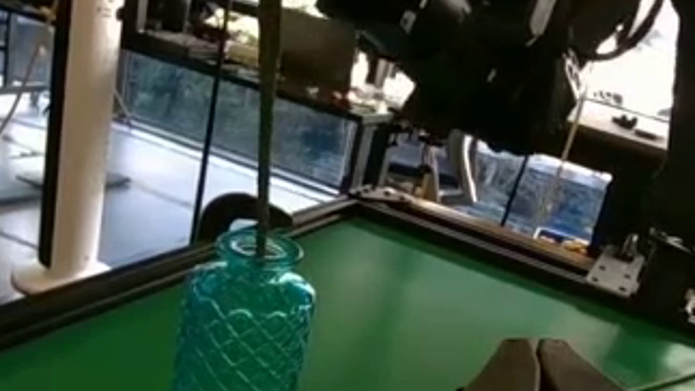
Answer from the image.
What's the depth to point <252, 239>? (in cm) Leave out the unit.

33.4

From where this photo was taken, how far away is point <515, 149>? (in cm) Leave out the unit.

41.8

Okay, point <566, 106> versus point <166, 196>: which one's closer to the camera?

point <566, 106>

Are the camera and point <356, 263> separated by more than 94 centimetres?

nope

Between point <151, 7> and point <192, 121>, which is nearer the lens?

point <151, 7>

